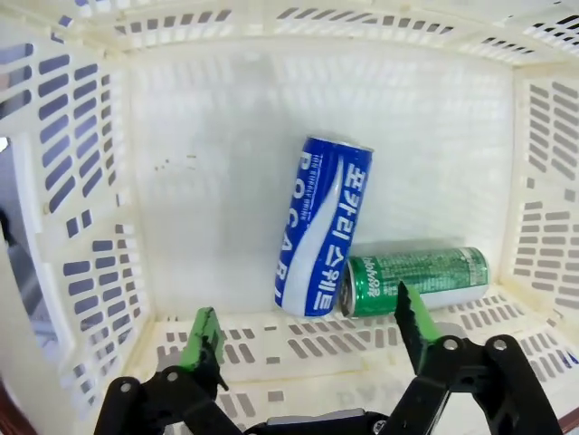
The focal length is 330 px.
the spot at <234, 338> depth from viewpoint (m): 0.259
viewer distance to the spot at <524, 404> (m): 0.064
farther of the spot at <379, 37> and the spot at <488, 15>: spot at <379, 37>
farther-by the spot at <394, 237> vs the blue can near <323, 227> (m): 0.063
